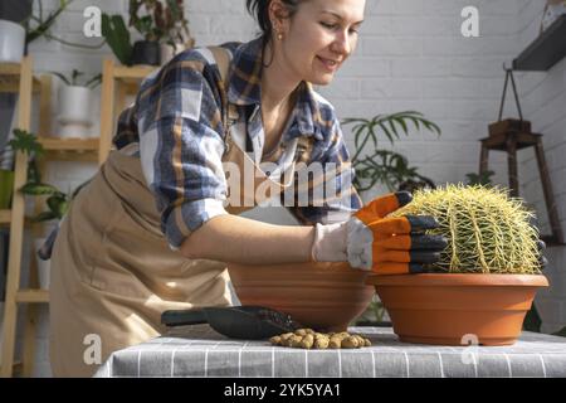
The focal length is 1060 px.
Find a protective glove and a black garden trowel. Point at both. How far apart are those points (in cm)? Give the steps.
Protective glove: at (380, 238), depth ≈ 182.5 cm
Black garden trowel: at (235, 320), depth ≈ 181.9 cm
Difference across the image ≈ 28.7 cm
Depth difference = 182.5 - 181.9 = 0.6 cm
Straight-line distance = sqrt(difference across the image^2 + depth difference^2) = sqrt(28.7^2 + 0.6^2) = 28.7 cm
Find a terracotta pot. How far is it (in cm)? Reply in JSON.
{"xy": [458, 306], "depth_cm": 177.7}
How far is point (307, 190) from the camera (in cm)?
256.5
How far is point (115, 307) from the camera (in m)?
2.561
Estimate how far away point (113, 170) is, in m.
2.700
